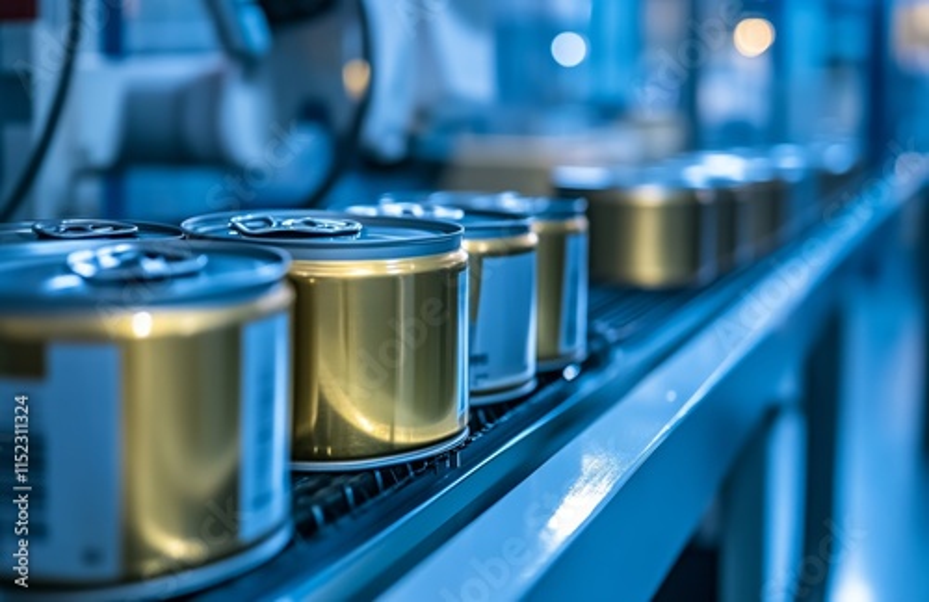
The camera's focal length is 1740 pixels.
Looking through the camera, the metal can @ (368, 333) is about 49 cm away.
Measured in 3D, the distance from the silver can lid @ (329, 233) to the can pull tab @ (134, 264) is 8 cm.
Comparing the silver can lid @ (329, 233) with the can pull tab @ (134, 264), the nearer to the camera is the can pull tab.
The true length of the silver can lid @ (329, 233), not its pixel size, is 8 cm.
